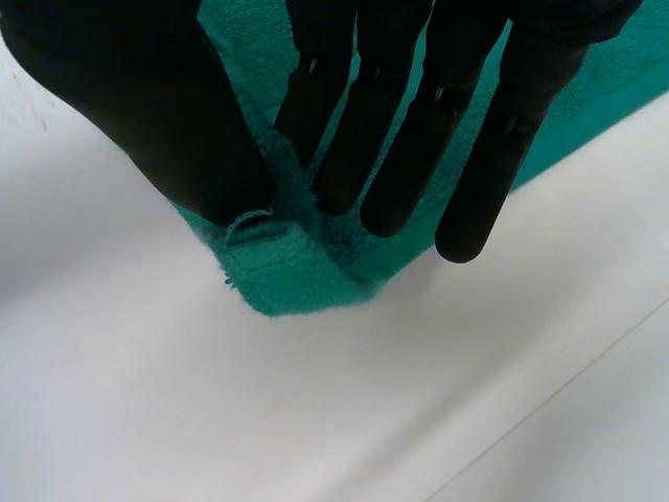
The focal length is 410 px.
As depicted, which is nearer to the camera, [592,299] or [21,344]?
[21,344]

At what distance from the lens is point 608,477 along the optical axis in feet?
0.690

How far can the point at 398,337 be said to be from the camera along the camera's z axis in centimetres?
19.4

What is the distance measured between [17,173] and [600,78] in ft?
0.969

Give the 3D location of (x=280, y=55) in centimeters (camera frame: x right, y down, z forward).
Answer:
(-2.4, -9.1, 19.5)

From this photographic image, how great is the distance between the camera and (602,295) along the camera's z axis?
214 mm

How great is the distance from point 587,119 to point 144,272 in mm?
238

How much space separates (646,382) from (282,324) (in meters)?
0.191

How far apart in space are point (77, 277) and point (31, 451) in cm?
7.6

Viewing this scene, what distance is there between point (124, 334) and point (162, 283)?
0.027 metres

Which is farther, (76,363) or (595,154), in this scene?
(595,154)

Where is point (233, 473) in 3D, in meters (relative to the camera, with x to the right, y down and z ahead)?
(-0.043, 0.100, 0.182)

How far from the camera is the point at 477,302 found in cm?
20.3

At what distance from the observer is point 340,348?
0.619 feet

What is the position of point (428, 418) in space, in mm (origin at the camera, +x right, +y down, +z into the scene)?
(46, 82, 195)

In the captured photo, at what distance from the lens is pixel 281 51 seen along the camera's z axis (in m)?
0.195

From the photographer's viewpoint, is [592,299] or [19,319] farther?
[592,299]

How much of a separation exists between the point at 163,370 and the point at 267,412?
4.9cm

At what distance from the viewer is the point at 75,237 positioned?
178 mm

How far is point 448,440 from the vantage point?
197 millimetres

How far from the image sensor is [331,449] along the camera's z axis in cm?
18.8
